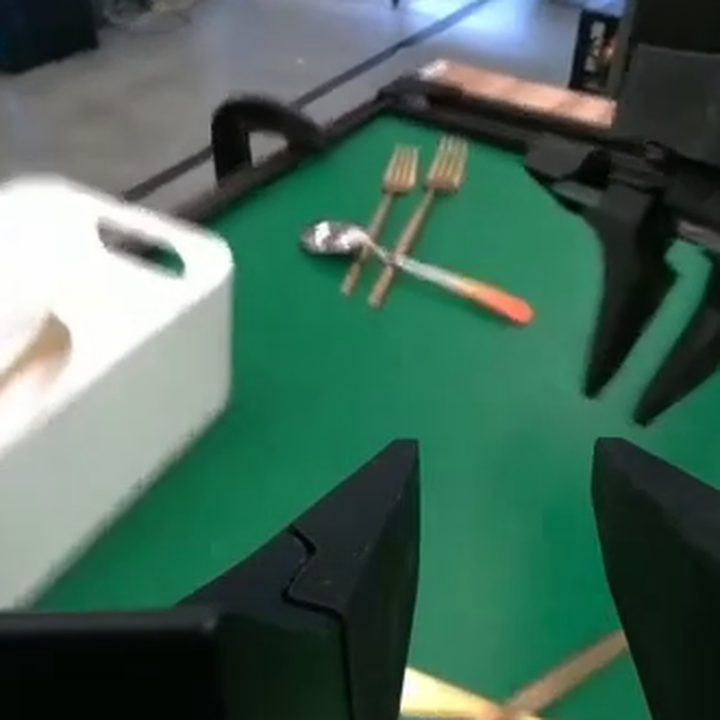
Compute the lateral displacement of the spoon located at <338, 240> from the center of the fingertips. In inches, please.
=> 3.2 in left or so.
For this image, determine the depth of the spoon located at <338, 240>. In inches, please.
=> 18.4 in or so.
